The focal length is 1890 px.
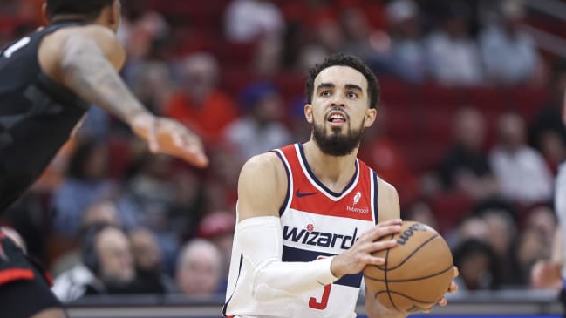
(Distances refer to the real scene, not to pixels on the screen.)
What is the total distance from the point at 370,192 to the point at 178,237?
993cm

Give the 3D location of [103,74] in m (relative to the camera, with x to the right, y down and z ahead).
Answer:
(-0.68, -0.32, 7.12)

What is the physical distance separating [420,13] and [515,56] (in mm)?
1715

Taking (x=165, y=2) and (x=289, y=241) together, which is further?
(x=165, y=2)

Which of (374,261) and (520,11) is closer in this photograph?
(374,261)

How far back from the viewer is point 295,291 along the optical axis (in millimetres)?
8287

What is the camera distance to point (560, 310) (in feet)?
54.1

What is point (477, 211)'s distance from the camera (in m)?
22.0

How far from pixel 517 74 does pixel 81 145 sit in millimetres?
12591

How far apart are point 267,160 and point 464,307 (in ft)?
25.0

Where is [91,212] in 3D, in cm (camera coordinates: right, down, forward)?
(-172, 48, 1686)

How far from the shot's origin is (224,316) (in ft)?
30.6

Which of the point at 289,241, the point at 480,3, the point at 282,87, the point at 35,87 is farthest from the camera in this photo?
the point at 480,3

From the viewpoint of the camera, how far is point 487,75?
2937cm

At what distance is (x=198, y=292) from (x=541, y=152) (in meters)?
11.5

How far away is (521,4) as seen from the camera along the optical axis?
32311 millimetres

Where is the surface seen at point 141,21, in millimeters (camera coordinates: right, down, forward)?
(-1694, -1652, 22619)

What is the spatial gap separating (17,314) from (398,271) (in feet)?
6.08

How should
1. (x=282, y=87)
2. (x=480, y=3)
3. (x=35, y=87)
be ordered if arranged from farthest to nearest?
1. (x=480, y=3)
2. (x=282, y=87)
3. (x=35, y=87)

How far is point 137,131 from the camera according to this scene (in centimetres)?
673

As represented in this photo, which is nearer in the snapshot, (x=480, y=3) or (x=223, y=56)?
(x=223, y=56)

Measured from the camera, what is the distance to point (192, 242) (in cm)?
1658

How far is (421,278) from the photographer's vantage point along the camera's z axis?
315 inches
